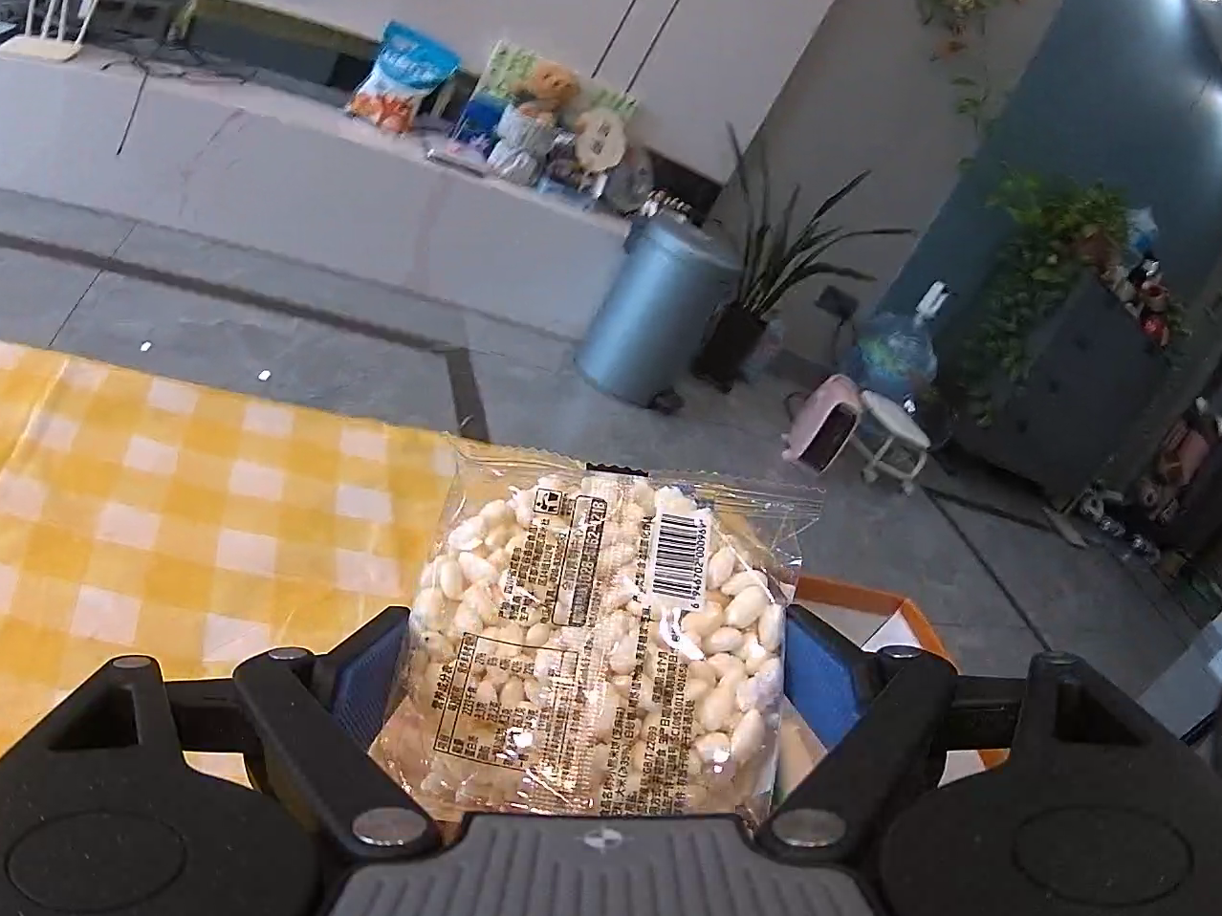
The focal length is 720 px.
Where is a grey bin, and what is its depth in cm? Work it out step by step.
Pixel: (656, 318)
Endpoints: (608, 290), (707, 334)
Apparent span = sqrt((707 - 608)**2 + (334 - 290)**2) = 108 px
True span ~ 24.0 cm
Distance from the camera = focal length * true span / apparent span = 720 * 24.0 / 108 = 160.0 cm
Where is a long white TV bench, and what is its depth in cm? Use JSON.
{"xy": [216, 146], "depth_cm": 121.9}
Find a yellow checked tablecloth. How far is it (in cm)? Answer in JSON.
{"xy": [73, 538], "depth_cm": 26.5}
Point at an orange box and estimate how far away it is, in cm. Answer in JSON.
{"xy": [885, 605], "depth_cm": 35.2}
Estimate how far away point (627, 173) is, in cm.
171.9
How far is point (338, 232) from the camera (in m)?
1.423
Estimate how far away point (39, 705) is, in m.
0.200
